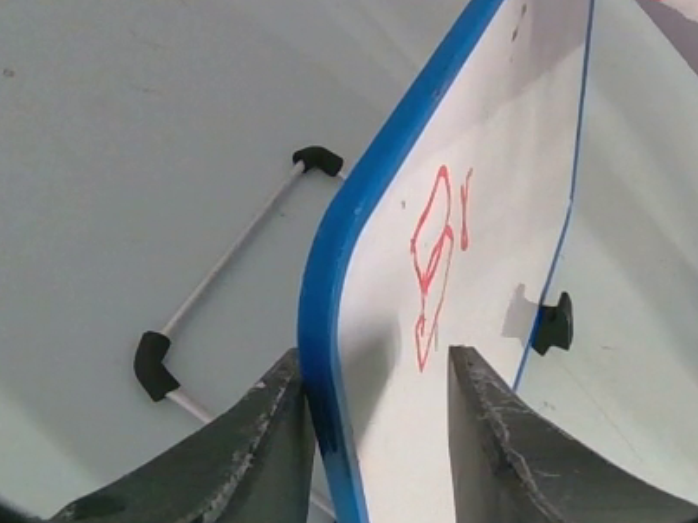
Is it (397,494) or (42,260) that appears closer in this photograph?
(397,494)

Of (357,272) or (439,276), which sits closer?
(357,272)

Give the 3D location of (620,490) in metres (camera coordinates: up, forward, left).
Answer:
(-0.024, 0.076, -0.028)

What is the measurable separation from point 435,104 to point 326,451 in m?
0.08

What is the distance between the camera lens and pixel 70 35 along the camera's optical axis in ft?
1.13

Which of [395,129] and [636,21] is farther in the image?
[636,21]

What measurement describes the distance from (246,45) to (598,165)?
0.27 metres

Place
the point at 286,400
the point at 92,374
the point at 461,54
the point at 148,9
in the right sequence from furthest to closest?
the point at 148,9 > the point at 92,374 > the point at 461,54 > the point at 286,400

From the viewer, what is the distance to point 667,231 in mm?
536

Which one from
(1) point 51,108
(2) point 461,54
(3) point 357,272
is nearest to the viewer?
(3) point 357,272

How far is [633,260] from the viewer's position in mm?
493

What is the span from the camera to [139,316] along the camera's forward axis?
298 mm

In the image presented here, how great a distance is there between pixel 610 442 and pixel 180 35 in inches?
12.26

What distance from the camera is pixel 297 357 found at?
0.14 m

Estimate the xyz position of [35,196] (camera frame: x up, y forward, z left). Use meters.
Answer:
(0.025, 0.300, 0.123)

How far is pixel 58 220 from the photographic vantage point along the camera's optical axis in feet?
0.98

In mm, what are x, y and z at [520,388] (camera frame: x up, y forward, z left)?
(-67, 384, -90)

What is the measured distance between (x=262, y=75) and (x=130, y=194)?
0.361ft

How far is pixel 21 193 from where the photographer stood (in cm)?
29.8

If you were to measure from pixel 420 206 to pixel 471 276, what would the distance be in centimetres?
7.2

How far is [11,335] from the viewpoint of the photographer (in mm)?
271

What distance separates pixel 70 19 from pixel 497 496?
33.6 centimetres

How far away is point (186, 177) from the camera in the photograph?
0.34 metres
